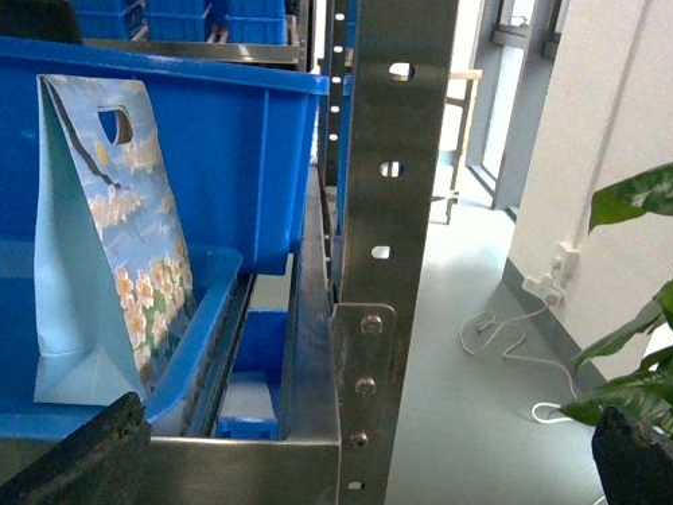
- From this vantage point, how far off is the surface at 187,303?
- From the viewpoint of this photo, the surface at 187,303 is 36.4 cm away.
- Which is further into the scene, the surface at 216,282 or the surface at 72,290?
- As for the surface at 216,282 and the surface at 72,290, the farther away is the surface at 216,282.
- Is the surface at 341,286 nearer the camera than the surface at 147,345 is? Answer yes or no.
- no
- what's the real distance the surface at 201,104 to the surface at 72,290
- The surface at 201,104 and the surface at 72,290 sit about 22.1 cm from each other.
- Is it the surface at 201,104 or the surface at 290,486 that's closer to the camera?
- Comparing how far the surface at 201,104 and the surface at 290,486 are from the camera, the nearer is the surface at 290,486.
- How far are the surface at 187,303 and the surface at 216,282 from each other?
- The surface at 187,303 and the surface at 216,282 are 2.5 cm apart.
